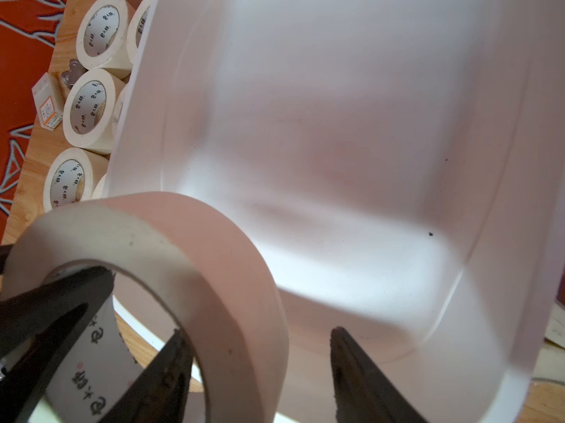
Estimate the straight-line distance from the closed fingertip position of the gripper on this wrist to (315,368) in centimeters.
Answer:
13.0

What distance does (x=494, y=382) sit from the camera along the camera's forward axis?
0.428ft

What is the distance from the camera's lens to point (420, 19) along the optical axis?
0.24 m

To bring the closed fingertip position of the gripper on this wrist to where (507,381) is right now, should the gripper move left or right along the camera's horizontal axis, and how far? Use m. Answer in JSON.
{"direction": "right", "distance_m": 0.115}

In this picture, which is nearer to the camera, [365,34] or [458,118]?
[458,118]

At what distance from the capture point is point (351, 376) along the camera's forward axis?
0.256 feet

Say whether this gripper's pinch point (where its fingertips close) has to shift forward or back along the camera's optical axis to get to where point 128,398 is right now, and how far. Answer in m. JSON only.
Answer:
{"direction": "back", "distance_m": 0.036}

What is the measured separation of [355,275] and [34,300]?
0.719 feet

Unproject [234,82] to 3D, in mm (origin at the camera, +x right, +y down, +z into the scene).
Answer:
(-62, -154, 296)

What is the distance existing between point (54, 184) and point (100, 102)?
0.14m

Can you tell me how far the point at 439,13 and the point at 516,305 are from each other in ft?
0.79

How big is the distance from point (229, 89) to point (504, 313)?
31.3 cm

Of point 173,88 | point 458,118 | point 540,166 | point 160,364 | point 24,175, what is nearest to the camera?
point 160,364

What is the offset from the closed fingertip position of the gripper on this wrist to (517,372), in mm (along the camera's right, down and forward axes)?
(119, 22, 30)

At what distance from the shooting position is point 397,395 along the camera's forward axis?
0.07m

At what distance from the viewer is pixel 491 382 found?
0.435 feet

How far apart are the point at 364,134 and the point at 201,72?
8.94 inches

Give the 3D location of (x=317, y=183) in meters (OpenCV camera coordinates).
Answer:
(0.035, -0.027, 0.251)

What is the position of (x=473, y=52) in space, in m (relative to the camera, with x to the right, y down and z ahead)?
(0.165, -0.130, 0.222)

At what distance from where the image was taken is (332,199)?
0.24 metres

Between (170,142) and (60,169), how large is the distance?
0.695 feet

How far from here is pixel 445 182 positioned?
0.22 m

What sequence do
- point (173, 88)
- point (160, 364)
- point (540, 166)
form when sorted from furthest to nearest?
1. point (173, 88)
2. point (540, 166)
3. point (160, 364)

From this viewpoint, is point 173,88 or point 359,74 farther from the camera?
point 173,88

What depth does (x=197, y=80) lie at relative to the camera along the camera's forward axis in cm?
30.7

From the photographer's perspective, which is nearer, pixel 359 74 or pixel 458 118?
pixel 458 118

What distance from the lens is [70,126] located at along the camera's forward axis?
13.25 inches
